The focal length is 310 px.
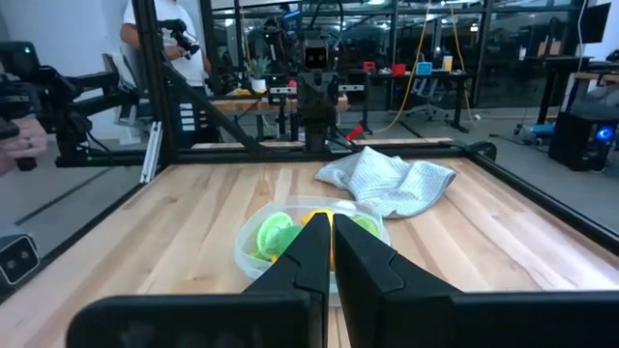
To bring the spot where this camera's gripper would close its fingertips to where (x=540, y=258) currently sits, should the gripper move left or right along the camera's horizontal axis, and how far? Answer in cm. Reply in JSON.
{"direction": "right", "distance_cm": 28.6}

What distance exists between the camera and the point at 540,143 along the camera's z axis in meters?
3.728

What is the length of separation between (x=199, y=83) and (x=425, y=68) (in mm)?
2886

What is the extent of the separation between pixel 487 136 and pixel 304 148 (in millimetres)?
4125

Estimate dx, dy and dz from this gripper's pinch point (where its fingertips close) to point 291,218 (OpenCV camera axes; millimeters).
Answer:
(-34, 46, 336)

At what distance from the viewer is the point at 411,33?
13.807 ft

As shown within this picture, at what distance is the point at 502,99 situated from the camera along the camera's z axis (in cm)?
480.8

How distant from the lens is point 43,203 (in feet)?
7.872

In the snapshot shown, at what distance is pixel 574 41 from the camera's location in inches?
139.03

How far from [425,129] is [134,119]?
11.586 ft

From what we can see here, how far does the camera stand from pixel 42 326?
0.316m

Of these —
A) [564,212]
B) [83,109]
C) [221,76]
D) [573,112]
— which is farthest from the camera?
[573,112]

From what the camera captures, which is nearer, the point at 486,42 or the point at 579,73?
the point at 579,73

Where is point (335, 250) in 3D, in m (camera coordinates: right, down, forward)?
(0.008, 0.023, 0.093)

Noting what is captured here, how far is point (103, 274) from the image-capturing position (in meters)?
0.391

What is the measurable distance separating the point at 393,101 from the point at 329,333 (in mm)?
4984

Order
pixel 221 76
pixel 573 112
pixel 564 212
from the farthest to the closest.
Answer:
pixel 573 112 > pixel 221 76 > pixel 564 212

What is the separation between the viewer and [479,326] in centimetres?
3.7

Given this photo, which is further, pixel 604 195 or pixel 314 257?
pixel 604 195

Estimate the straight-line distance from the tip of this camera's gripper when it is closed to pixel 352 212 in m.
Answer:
0.342

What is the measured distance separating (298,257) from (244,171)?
66.6cm

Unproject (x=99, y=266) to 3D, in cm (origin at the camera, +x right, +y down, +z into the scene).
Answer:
(-27.0, 12.1, 40.5)

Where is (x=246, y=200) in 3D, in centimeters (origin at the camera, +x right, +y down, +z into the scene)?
(-11.4, 5.1, 58.0)

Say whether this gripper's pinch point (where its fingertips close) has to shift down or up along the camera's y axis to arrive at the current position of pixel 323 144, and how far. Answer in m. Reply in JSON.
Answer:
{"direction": "up", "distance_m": 0.087}

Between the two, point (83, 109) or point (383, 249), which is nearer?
point (383, 249)

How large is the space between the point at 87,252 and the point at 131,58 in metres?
2.548

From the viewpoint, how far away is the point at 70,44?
324.3 centimetres
